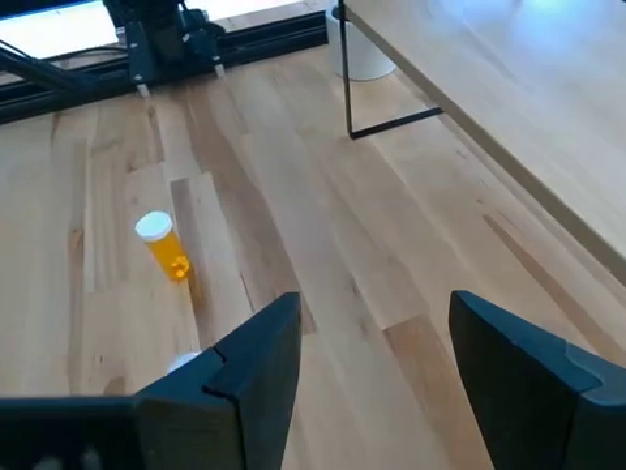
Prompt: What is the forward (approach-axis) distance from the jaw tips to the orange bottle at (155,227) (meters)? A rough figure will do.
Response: ~0.21 m

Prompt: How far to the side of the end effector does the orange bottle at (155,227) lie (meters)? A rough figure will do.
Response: left: 0.15 m

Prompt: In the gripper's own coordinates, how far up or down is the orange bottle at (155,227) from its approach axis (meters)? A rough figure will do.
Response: down: 0.05 m

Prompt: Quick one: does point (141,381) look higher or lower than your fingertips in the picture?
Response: lower

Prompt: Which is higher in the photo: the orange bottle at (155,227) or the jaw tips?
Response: the orange bottle at (155,227)

